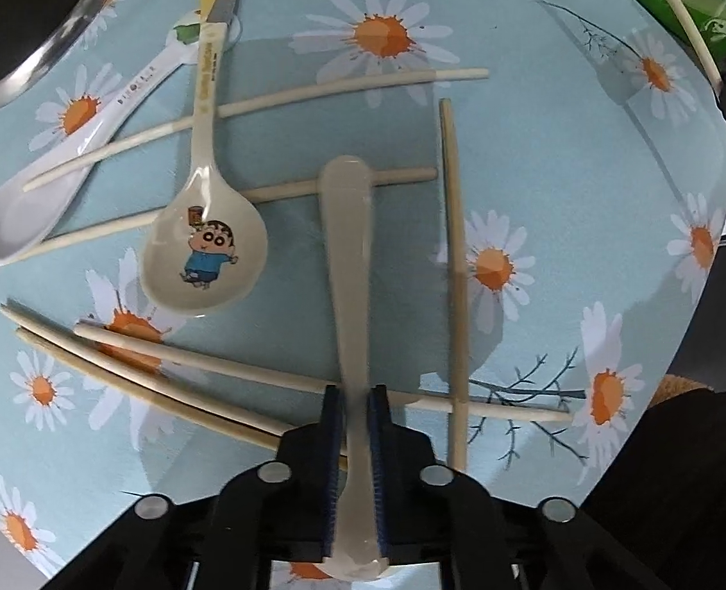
From where the picture was taken, the point at (553, 131) is about six inches away.
Of the point at (362, 536) and the point at (637, 79), the camera is closer to the point at (362, 536).
Along the camera's viewing axis, the point at (361, 34) is five inches out.
The point at (99, 451) sits five inches from the camera.
Along the camera's viewing axis, the point at (323, 245) is five inches out.
The distance from the point at (323, 245) to the point at (637, 79) is seven inches.
The distance between the lens and the point at (29, 270) is five inches.
